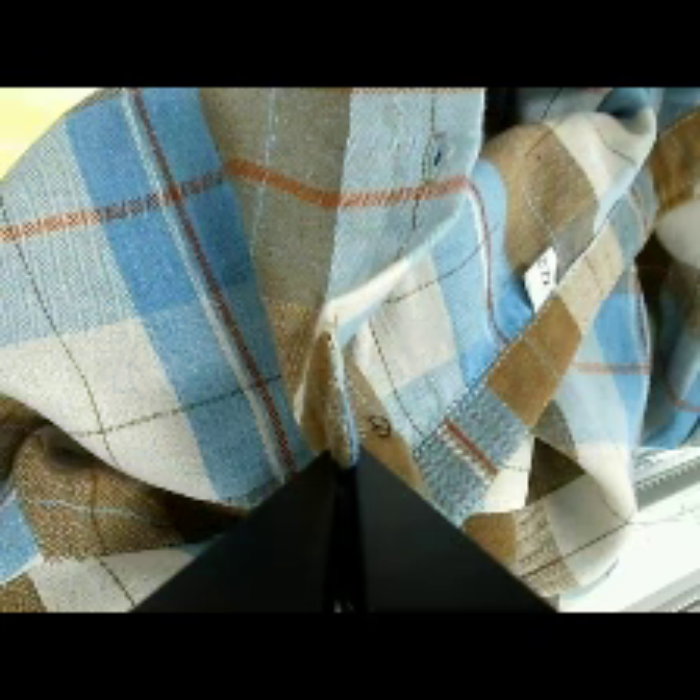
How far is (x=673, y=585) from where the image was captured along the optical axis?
0.438 m
